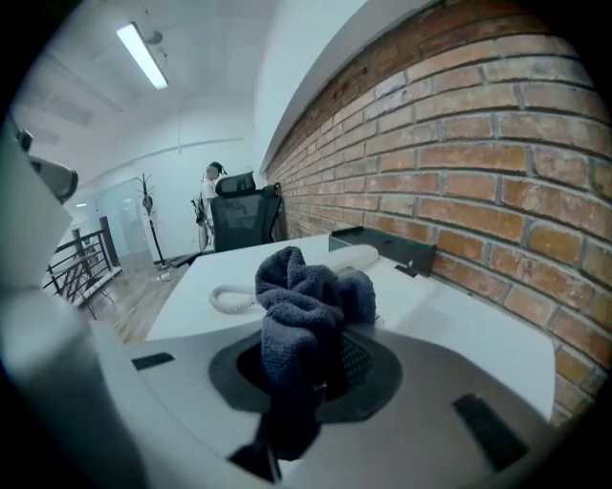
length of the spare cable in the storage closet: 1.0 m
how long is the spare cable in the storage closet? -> the spare cable in the storage closet is 1.0 m long.
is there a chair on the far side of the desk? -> yes, there is
Work out how far the surface at (432, 318) is from the camera's viewpoint. Round it. -> 18 cm.
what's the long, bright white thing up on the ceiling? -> a light fixture
Between the surface at (404, 278) and the spot near (356, 255), how far is it? Round it. -> 9 cm.
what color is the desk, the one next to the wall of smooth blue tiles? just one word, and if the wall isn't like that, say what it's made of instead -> brick
Ranking the bunched cloth near (301, 295) and the spot near (356, 255) by distance from the camera, which comes out farther? -> The spot near (356, 255).
